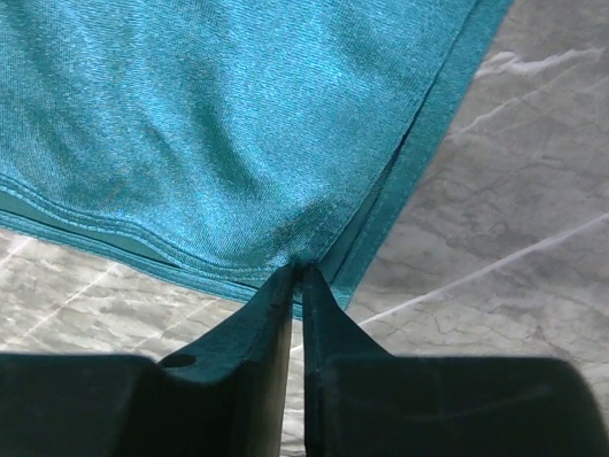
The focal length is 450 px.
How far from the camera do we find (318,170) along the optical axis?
0.127 meters

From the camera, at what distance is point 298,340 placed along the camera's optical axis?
181 mm

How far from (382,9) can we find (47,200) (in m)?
0.126

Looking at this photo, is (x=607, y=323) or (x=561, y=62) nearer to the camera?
(x=561, y=62)

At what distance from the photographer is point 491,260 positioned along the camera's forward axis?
138 millimetres

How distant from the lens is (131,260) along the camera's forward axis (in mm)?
166

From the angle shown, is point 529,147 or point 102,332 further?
point 102,332

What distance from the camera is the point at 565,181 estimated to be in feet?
0.382

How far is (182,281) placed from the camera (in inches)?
6.68

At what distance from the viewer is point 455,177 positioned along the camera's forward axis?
0.398 feet

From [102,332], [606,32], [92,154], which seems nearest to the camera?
[606,32]

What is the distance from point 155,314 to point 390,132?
124mm

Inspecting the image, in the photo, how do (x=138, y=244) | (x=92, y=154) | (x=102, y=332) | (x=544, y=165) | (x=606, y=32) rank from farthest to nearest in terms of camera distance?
(x=102, y=332)
(x=138, y=244)
(x=92, y=154)
(x=544, y=165)
(x=606, y=32)

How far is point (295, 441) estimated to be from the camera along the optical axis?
24.0cm

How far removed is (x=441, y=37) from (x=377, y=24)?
0.048ft

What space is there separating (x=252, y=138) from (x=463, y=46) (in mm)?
58

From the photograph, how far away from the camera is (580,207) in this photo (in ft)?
0.396

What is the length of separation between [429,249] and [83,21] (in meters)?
0.114

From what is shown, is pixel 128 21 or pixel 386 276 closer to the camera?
pixel 128 21

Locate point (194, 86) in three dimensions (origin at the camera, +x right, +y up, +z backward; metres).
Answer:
(-0.029, 0.037, -0.119)

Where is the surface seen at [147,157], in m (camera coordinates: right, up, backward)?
(-0.047, 0.021, -0.137)

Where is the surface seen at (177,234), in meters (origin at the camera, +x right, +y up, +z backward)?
(-0.043, -0.002, -0.155)
